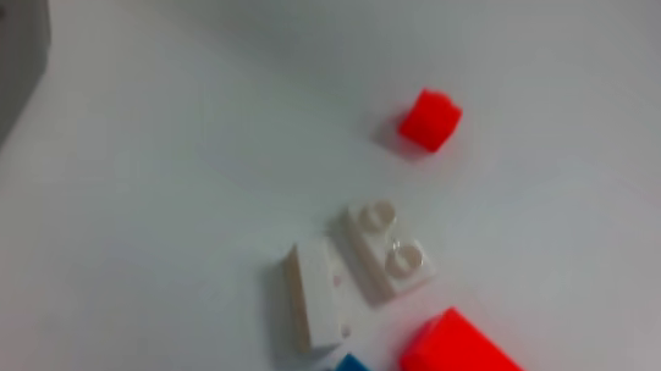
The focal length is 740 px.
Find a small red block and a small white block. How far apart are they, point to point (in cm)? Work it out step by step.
Small red block: pixel (434, 116), depth ≈ 24.6 cm
Small white block: pixel (394, 256), depth ≈ 23.5 cm
Gap across the image ≈ 4.8 cm
Depth gap = 24.6 − 23.5 = 1.1 cm
Distance = √(gap across the image² + depth gap²) = √(4.8² + 1.1²) = 4.9 cm
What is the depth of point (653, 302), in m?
0.25
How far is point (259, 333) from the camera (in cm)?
22.0
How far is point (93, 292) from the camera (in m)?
0.22
